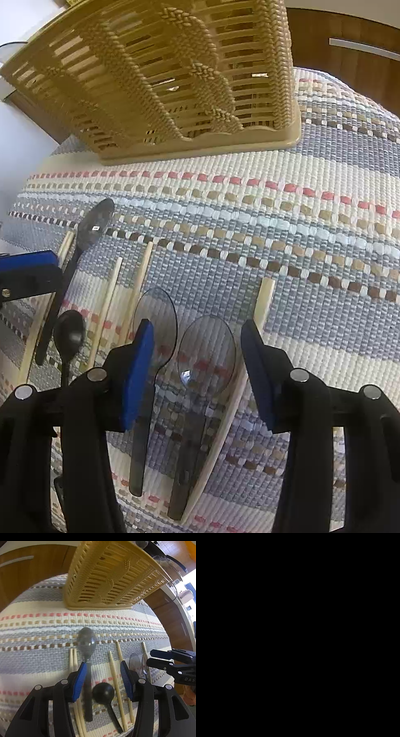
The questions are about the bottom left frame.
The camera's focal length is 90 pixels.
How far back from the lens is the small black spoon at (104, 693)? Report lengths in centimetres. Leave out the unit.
12.8
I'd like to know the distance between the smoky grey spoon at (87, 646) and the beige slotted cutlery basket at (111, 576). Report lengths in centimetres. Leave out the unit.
11.5
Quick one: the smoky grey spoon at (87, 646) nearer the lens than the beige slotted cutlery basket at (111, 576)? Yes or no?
No.
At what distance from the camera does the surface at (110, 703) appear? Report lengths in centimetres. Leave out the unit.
13.6
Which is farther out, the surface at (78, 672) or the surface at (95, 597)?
surface at (95, 597)
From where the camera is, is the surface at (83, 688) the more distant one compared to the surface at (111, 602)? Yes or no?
No.
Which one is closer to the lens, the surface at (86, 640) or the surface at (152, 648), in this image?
surface at (86, 640)
